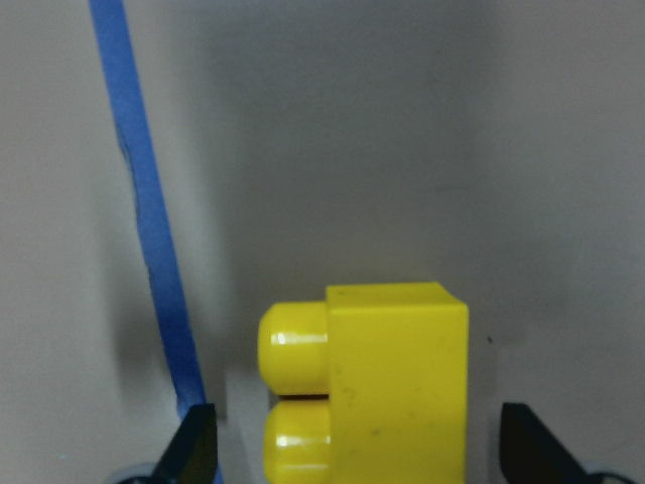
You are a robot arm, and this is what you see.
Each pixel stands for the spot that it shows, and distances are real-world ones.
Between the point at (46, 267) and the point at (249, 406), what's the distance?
They're about 3.2 in apart.

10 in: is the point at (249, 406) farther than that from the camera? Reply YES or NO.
NO.

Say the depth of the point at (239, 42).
The depth is 5.7 in.

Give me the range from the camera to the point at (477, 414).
6.4 in or so.

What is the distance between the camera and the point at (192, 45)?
The depth is 5.7 in.

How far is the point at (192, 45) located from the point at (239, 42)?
Best guess: 0.6 in.

